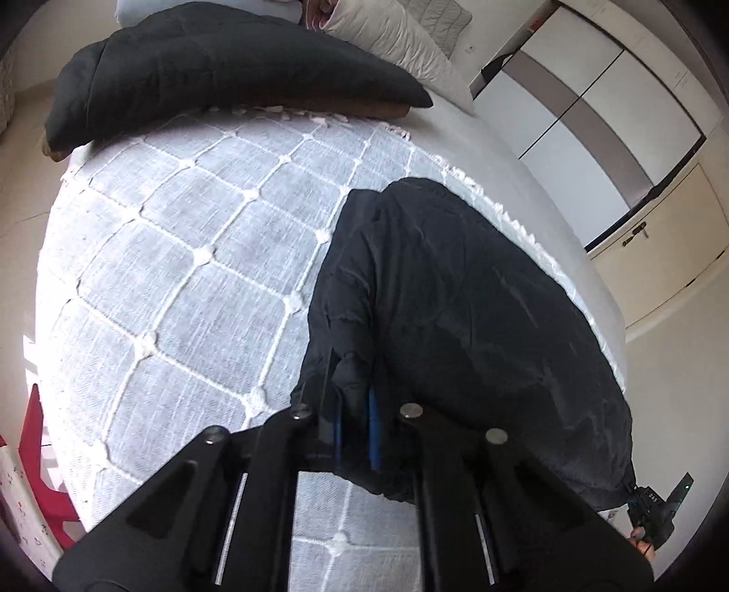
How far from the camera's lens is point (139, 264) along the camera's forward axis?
0.145 meters

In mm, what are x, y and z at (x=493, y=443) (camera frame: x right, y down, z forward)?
(39, 42, 63)

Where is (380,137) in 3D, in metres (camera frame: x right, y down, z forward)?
(0.039, -0.245, 0.396)

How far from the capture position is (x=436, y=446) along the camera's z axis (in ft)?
0.209

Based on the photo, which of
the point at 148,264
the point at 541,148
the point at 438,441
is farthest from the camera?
the point at 541,148

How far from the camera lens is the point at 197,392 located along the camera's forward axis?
129 millimetres

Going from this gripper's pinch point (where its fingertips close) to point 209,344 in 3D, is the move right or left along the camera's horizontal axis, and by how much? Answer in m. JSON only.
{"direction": "left", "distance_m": 0.086}

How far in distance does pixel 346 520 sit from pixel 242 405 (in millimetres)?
89

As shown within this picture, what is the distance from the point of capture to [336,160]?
0.989 feet

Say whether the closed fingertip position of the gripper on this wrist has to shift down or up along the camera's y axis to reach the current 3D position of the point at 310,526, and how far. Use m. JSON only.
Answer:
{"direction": "down", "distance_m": 0.090}

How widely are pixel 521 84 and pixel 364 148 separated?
2.374 m

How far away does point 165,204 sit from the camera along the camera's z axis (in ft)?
0.565

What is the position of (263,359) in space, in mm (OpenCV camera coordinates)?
(-55, 40, 158)

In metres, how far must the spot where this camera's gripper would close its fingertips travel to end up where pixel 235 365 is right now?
0.072

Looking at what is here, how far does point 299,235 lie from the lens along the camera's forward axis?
0.718 feet

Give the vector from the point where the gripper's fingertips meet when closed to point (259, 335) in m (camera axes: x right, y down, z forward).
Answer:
(-0.059, -0.008, 0.034)

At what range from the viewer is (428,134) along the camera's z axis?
0.540m

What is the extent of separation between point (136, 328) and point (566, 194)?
2.477 m

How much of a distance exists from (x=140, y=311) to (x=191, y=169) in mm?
136

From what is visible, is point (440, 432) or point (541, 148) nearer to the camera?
point (440, 432)

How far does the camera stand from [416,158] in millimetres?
422

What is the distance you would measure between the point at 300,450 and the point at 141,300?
14.2cm

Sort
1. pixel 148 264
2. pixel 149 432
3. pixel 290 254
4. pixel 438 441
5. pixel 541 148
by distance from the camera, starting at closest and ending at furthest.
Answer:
1. pixel 438 441
2. pixel 149 432
3. pixel 148 264
4. pixel 290 254
5. pixel 541 148

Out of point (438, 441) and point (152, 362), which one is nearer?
point (438, 441)

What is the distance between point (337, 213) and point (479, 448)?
0.749 feet

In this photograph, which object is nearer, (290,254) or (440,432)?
(440,432)

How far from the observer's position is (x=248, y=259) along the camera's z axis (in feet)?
0.615
